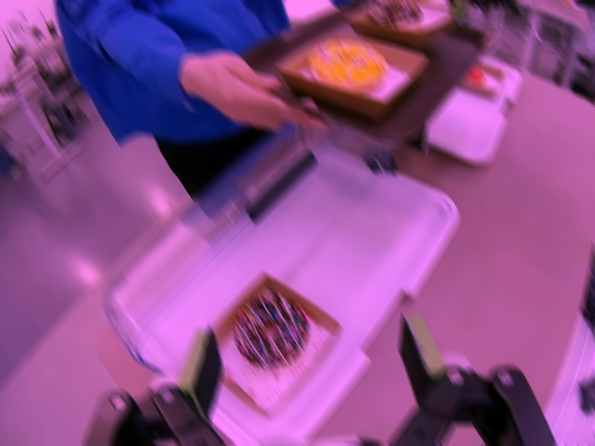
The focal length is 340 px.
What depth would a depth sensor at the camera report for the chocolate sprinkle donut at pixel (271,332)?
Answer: 39.2 cm.
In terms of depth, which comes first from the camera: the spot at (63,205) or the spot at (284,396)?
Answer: The spot at (284,396).
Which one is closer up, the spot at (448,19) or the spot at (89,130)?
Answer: The spot at (448,19).
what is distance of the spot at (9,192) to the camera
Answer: 243.2 cm.
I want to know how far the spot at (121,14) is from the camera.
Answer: 37.9 cm.
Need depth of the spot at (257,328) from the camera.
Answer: 39.8 cm.
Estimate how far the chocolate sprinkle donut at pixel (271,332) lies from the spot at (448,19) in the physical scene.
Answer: 51.7 cm.
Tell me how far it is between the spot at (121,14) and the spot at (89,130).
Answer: 297.2 cm.
